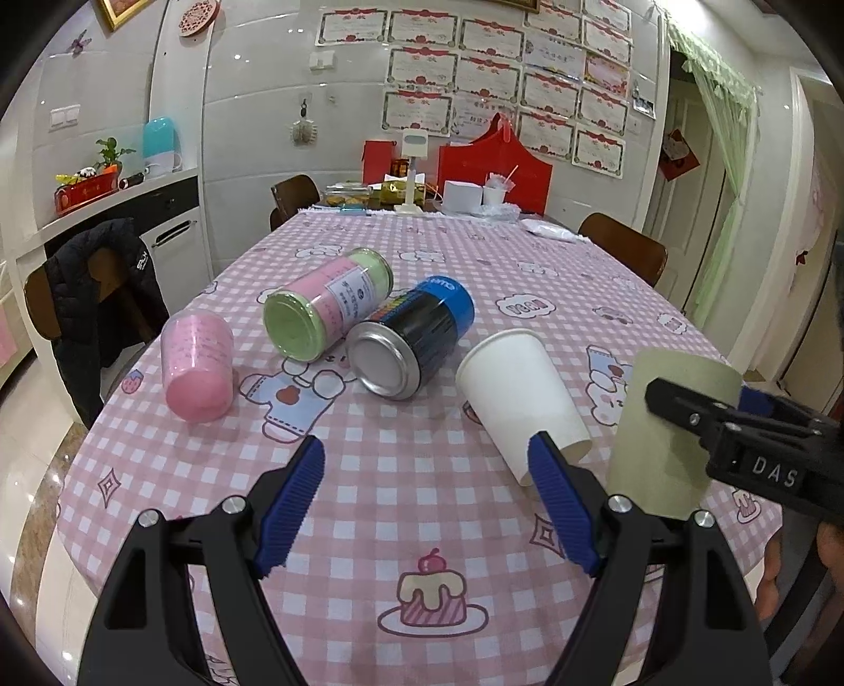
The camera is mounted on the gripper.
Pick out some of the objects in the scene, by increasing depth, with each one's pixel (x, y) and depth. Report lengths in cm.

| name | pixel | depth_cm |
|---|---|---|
| pink plastic cup | [197, 346] | 19.5 |
| white paper cup | [510, 380] | 19.9 |
| black and blue can | [394, 352] | 21.6 |
| brown wooden chair | [646, 257] | 77.0 |
| brown wooden chair | [298, 192] | 87.3 |
| white paper cup | [491, 196] | 90.0 |
| red box | [499, 151] | 96.8 |
| red box | [377, 155] | 100.7 |

